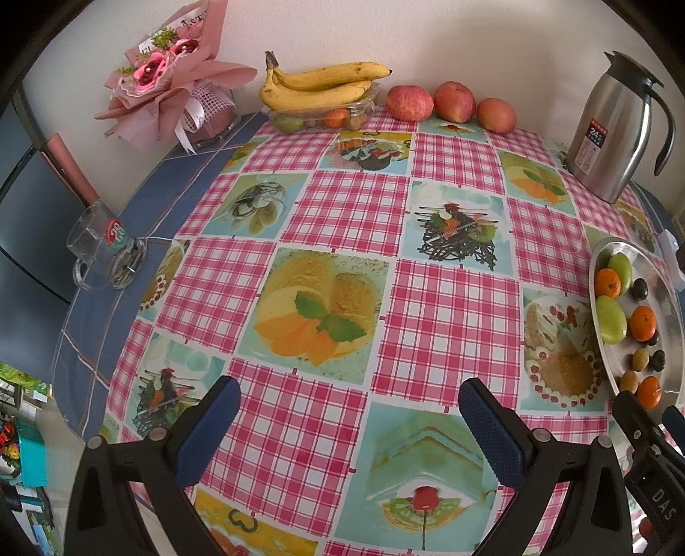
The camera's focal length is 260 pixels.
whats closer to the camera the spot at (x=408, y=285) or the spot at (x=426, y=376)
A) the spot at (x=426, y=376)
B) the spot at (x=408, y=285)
A
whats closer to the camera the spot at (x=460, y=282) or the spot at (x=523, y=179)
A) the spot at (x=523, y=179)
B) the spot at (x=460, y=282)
B
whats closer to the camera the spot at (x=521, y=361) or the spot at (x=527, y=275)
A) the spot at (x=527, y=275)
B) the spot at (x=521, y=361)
B
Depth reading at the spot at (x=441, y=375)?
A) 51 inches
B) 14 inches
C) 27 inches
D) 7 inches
D
